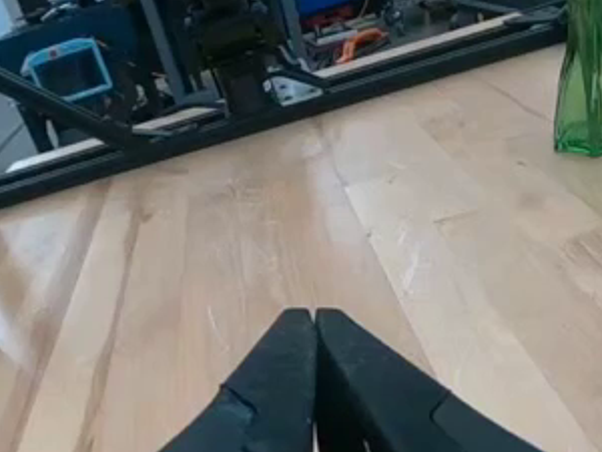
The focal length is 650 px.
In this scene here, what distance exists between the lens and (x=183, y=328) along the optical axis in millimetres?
426

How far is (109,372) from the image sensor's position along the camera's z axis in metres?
0.403

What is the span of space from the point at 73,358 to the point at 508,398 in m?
0.275

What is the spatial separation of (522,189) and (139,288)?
291 mm

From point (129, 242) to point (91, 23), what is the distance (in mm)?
2459

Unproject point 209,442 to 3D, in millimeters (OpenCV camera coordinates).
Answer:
(-9, 21, 62)

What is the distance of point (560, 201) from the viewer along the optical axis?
44.9cm

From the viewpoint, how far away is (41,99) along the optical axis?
703mm

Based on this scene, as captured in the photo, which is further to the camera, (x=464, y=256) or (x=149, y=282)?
(x=149, y=282)

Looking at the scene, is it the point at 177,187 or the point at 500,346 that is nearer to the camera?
the point at 500,346

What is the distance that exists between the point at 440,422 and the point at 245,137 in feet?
2.211

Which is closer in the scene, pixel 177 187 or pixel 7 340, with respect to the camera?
pixel 7 340

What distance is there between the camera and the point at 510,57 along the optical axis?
0.743 meters

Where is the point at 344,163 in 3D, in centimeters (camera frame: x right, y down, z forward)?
(3.8, -5.7, 59.6)

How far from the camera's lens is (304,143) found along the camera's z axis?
66.8 cm

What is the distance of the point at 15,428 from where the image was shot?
14.75 inches

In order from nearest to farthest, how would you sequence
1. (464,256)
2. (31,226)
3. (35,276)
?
(464,256) < (35,276) < (31,226)

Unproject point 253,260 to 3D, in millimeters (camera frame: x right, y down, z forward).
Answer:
(-36, 25, 483)

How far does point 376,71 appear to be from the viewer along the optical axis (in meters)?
0.775

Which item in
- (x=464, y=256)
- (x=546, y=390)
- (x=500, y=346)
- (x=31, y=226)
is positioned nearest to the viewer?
(x=546, y=390)

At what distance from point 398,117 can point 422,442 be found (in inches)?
24.35

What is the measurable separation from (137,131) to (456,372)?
51.7cm

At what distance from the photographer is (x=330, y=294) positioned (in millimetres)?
420
